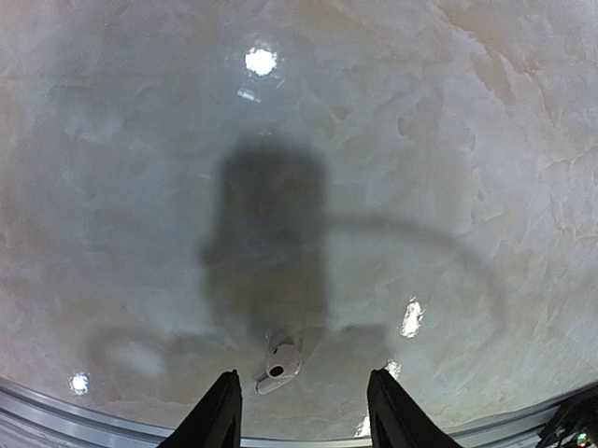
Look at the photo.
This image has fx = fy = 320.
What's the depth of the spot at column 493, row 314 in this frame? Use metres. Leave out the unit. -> 0.140
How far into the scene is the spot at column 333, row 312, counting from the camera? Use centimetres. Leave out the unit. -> 12.7
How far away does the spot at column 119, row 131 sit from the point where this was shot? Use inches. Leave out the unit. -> 3.9
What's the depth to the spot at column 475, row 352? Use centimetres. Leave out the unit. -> 14.6
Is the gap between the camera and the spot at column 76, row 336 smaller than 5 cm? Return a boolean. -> false
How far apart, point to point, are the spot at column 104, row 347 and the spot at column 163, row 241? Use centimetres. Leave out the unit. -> 6.6
